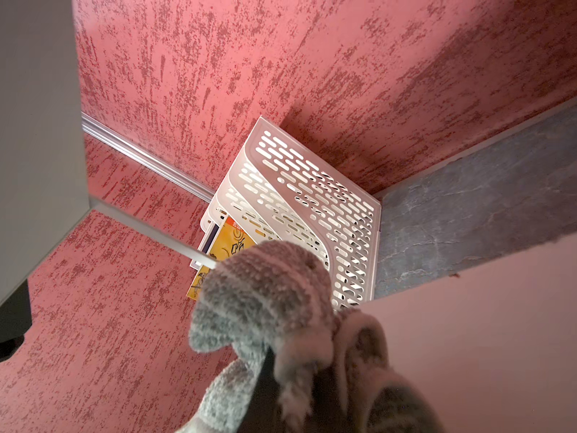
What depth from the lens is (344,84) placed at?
365 millimetres

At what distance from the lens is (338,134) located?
1.461ft

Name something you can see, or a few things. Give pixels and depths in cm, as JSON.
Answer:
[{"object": "grey striped cloth", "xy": [267, 300], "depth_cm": 7.7}, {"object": "white perforated file organizer", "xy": [304, 217], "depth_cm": 36.3}]

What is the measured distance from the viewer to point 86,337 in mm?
593

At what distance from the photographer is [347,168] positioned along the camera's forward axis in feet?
1.67

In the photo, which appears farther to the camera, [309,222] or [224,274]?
[309,222]

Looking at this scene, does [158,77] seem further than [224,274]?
Yes

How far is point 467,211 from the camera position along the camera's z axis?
31.2cm

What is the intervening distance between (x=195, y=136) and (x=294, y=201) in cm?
36.8

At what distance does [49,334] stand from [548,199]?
913 mm

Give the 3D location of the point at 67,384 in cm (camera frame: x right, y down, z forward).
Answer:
(-49.9, 35.2, 56.0)

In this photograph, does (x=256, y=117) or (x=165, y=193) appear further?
(x=165, y=193)

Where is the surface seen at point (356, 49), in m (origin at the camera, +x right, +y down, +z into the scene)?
(0.091, -0.209, 0.321)

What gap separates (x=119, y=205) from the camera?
27.18 inches

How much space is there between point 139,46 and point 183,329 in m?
0.64

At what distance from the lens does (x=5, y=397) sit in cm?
51.4

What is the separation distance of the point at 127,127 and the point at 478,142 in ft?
2.63

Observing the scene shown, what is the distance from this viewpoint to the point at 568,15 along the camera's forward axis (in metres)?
0.23
